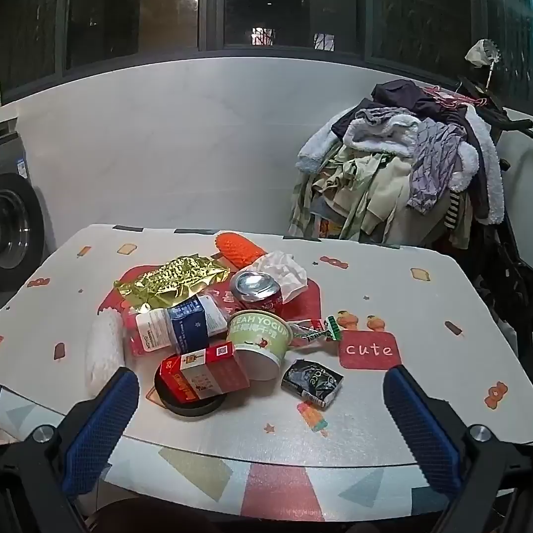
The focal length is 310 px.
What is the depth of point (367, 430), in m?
0.313
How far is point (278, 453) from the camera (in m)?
0.295
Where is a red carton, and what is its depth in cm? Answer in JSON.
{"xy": [205, 374], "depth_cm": 31.7}
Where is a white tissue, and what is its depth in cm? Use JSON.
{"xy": [282, 270], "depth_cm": 49.6}
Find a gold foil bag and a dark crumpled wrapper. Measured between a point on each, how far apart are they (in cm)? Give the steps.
Gold foil bag: at (172, 279), depth ≈ 35.6 cm
Dark crumpled wrapper: at (312, 382), depth ≈ 35.5 cm
Difference across the image ≈ 20.8 cm
Depth difference = 35.6 − 35.5 = 0.1 cm
Distance = √(difference across the image² + depth difference²) = √(20.8² + 0.1²) = 20.8 cm
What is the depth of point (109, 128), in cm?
103.9
